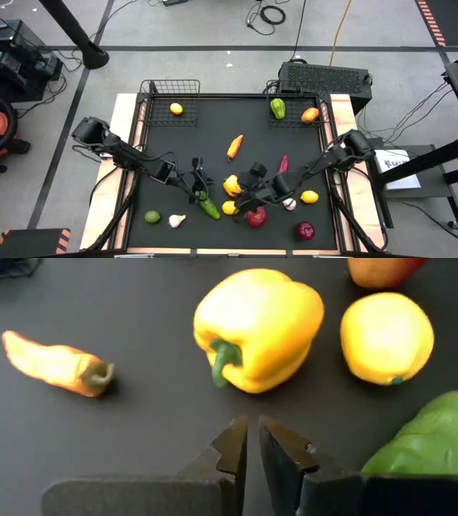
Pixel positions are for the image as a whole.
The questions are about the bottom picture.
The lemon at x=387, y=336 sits 112 mm from the gripper's fingertips.
